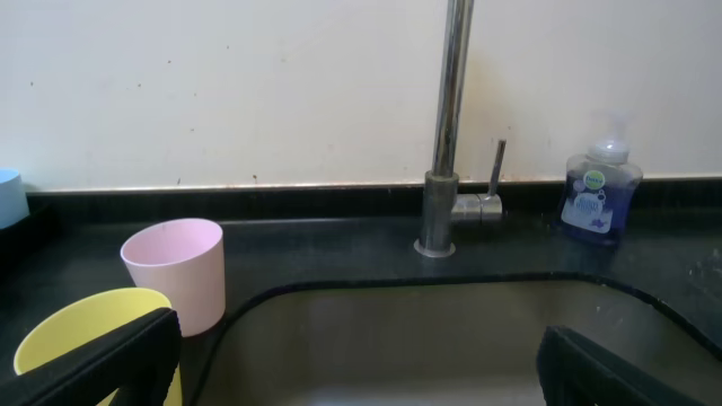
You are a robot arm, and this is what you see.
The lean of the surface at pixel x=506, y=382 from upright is 12 deg.
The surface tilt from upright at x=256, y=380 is 16 deg.
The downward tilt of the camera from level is 26 deg.
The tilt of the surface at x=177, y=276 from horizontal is 88 deg.
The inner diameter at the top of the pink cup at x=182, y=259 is 6.8cm.
